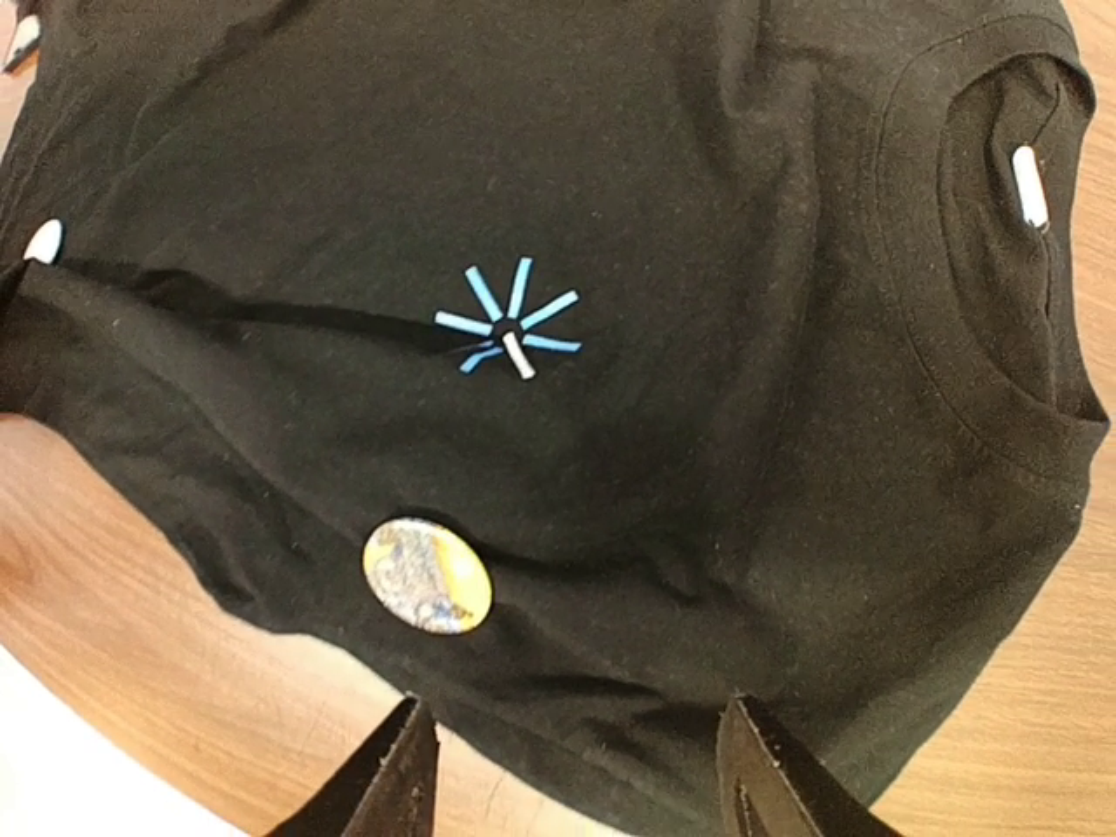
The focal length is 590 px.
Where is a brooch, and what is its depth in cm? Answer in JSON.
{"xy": [428, 574], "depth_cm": 17.6}
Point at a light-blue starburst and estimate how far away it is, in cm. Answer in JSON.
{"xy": [506, 325], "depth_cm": 19.6}
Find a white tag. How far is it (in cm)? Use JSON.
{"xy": [1031, 185], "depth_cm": 15.3}
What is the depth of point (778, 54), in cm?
17.7
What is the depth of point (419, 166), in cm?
20.4
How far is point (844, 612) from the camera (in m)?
0.17
